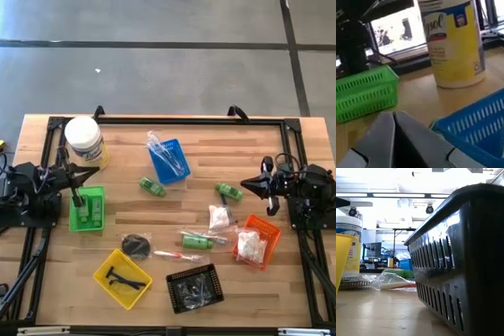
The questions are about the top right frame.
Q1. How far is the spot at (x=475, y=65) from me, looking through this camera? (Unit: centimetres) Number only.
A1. 60.0

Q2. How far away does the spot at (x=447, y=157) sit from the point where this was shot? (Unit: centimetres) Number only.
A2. 7.2

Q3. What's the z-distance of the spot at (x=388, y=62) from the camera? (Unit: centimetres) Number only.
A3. 78.0

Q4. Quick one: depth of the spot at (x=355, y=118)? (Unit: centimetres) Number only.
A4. 57.8

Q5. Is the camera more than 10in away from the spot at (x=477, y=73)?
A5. yep

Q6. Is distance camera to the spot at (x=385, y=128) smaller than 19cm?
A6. yep

